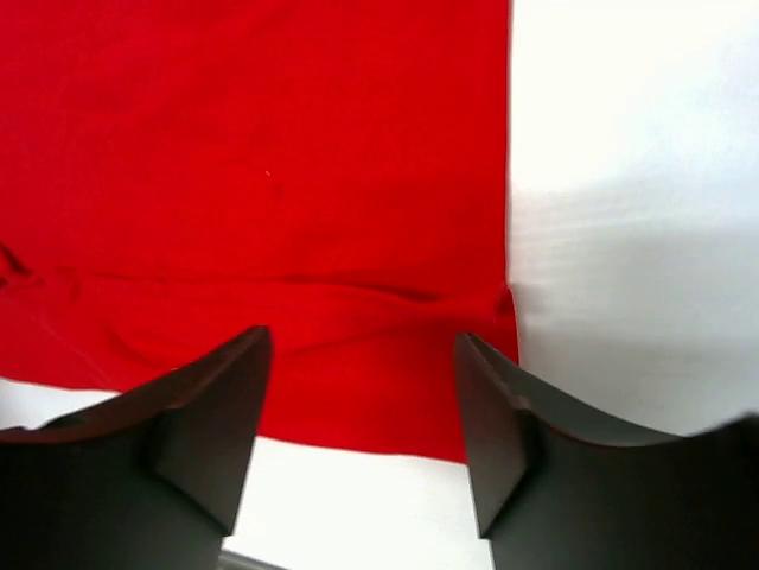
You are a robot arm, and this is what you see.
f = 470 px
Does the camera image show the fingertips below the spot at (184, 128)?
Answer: yes
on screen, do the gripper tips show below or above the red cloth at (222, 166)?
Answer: below
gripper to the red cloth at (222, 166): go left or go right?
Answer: left
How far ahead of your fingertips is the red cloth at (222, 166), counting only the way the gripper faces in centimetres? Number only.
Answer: 12.6
